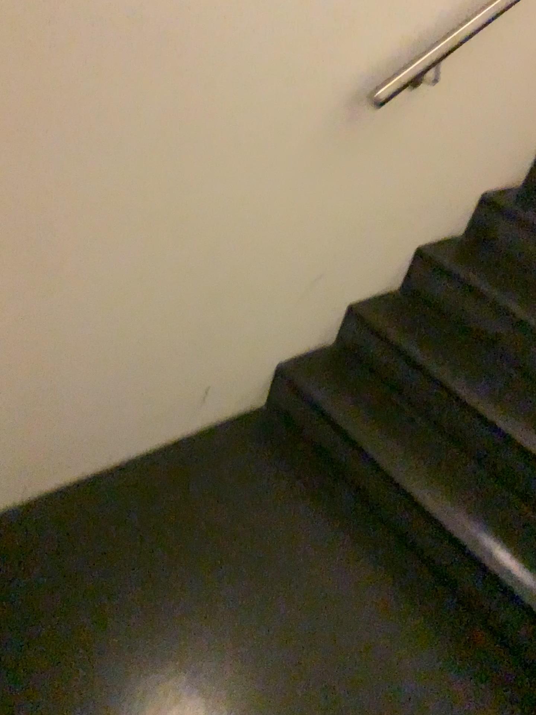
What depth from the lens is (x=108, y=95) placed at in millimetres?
1000

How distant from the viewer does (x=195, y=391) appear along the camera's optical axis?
1.71 meters

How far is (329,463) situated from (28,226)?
3.70 feet

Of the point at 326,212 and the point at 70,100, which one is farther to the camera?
the point at 326,212

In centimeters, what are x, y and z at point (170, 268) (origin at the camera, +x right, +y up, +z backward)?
(-22, 18, -134)

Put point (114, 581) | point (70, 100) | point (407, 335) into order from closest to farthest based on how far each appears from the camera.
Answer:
point (70, 100) → point (114, 581) → point (407, 335)

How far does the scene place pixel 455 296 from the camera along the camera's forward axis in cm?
198

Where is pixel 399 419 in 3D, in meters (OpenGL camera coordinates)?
(0.40, -0.21, -1.77)

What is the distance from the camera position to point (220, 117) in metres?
1.17

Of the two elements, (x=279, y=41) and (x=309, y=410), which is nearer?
(x=279, y=41)

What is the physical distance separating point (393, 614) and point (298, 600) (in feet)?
0.80

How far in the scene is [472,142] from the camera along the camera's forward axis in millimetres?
1812

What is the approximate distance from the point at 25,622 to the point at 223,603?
0.43 m

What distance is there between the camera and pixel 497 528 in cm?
152

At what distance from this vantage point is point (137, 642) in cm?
128

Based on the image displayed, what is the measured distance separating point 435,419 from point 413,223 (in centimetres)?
63

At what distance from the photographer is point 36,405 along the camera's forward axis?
53.0 inches

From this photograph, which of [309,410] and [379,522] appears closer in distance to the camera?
[379,522]

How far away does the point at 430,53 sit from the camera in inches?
52.5

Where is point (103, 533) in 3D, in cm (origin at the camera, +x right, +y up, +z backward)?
(-40, -45, -146)

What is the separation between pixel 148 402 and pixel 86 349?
0.31 m

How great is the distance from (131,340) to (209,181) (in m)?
0.42

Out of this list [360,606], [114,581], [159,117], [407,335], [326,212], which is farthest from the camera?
[407,335]
